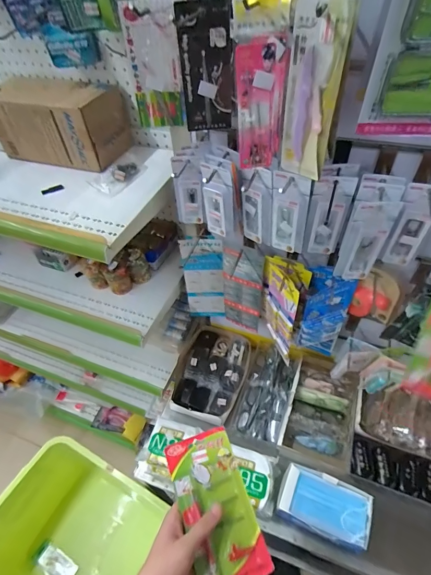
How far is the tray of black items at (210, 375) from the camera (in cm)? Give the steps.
Opposite edges: (226, 331), (196, 418)
Real size ≈ 28.4 cm
Size in the image = √((226 - 196)² + (418 - 331)²) = 92 px
Focal length ≈ 330 px
Depth = focal length × real size / size in the image = 330 × 28.4 / 92 = 101.9 cm
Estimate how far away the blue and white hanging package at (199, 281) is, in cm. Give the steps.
Opposite edges: (200, 237), (208, 317)
Real size ≈ 20.7 cm
Size in the image = √((208 - 200)² + (317 - 237)²) = 80 px
Depth = focal length × real size / size in the image = 330 × 20.7 / 80 = 85.4 cm
